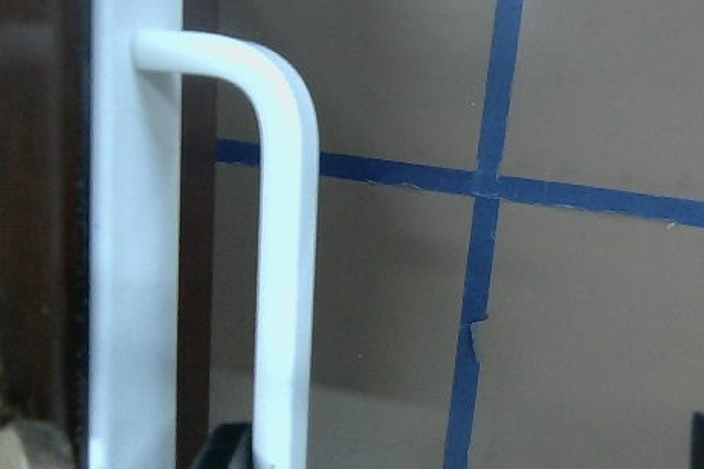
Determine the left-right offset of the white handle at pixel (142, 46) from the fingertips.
Maybe 64 millimetres to the left.
